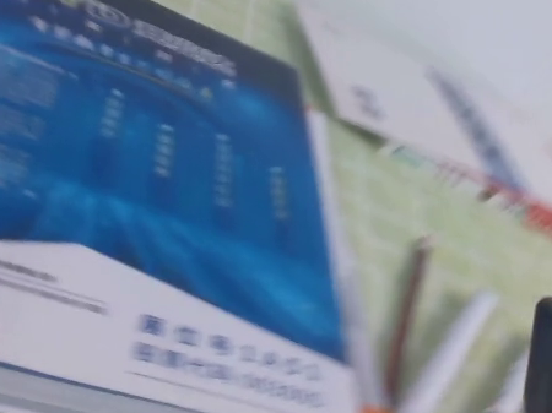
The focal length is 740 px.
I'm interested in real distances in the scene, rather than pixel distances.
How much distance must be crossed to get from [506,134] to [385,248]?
0.307 meters

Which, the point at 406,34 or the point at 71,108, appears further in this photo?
the point at 406,34

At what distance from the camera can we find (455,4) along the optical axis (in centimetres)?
73.2

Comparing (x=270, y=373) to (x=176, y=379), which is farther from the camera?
(x=270, y=373)

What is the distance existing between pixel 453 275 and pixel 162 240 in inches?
9.83

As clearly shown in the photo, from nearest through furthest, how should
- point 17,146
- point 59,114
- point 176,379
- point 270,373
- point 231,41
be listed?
point 176,379 → point 270,373 → point 17,146 → point 59,114 → point 231,41

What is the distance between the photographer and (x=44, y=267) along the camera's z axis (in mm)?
245

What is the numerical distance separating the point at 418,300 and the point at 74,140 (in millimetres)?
221

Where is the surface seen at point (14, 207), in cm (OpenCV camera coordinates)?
(-8.9, 0.0, 25.9)

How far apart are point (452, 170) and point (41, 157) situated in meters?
0.366

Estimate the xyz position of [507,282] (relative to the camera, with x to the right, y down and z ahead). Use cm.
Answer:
(15.9, 5.2, 50.8)

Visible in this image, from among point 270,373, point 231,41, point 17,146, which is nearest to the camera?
point 270,373

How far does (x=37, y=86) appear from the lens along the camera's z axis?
320 millimetres

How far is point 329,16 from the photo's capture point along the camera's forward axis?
707 millimetres

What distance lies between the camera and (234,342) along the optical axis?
26.2cm

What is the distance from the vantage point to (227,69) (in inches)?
16.74

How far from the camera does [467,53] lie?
2.498 feet

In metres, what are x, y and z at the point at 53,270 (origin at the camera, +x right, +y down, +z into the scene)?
(-0.072, 0.021, 0.246)

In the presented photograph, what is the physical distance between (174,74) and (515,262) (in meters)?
0.295

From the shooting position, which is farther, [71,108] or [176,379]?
[71,108]

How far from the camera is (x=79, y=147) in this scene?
301 mm

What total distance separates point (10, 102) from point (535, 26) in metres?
0.589

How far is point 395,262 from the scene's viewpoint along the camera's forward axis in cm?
44.5
